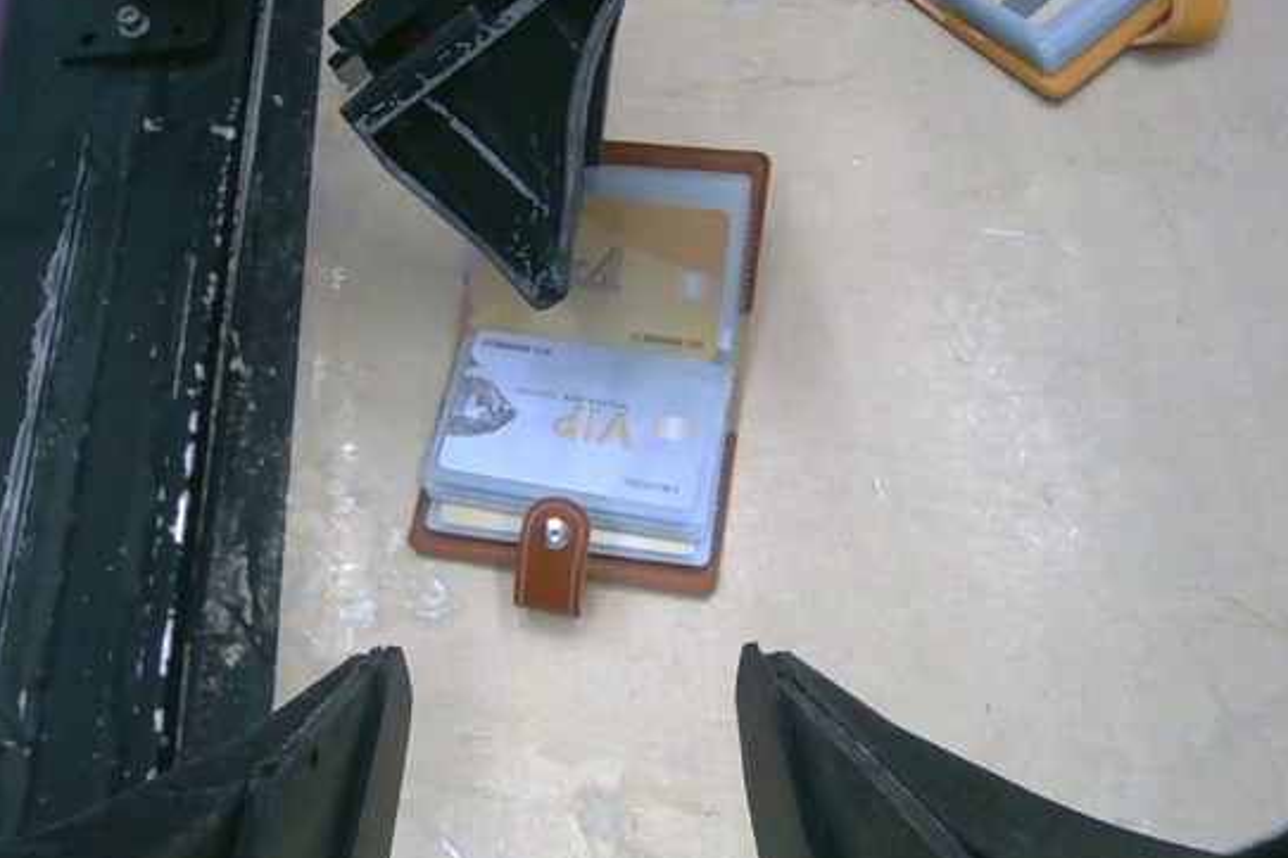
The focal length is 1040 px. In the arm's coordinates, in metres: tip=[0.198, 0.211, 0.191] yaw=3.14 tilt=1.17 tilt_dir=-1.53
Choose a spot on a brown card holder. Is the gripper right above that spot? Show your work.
Brown card holder: at (557, 566)
Going straight down, the gripper lands at: (628, 824)
Gap right in the image ≈ -0.019 m
Gap up in the image ≈ 0.074 m
Image right, in the arm's axes = (cos(yaw), sin(yaw)) = (cos(3.14), sin(3.14)) = (-1.000, 0.002)
Image up, in the arm's axes = (-sin(yaw), cos(yaw)) = (-0.002, -1.000)
Move = gap right · image right + gap up · image up = -0.019 · (-1.000, 0.002) + 0.074 · (-0.002, -1.000) = (0.019, -0.074) m
Goal = tip + move = (0.198, 0.211) + (0.019, -0.074) = (0.217, 0.137) m
Length of the move = √(0.019² + (-0.074)²) = 0.076 m
Lined up (within 0.02 m)? 0.076 ≥ 0.02, so no
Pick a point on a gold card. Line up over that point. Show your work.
Gold card: at (647, 281)
Going straight down, the gripper lands at: (628, 824)
Gap right in the image ≈ 0.012 m
Gap up in the image ≈ 0.176 m
Image right, in the arm's axes = (cos(yaw), sin(yaw)) = (cos(3.14), sin(3.14)) = (-1.000, 0.002)
Image up, in the arm's axes = (-sin(yaw), cos(yaw)) = (-0.002, -1.000)
Move = gap right · image right + gap up · image up = 0.012 · (-1.000, 0.002) + 0.176 · (-0.002, -1.000) = (-0.012, -0.176) m
Goal = tip + move = (0.198, 0.211) + (-0.012, -0.176) = (0.186, 0.035) m
Length of the move = √((-0.012)² + (-0.176)²) = 0.176 m
Lined up before moving (within 0.02 m)? 0.176 ≥ 0.02, so no
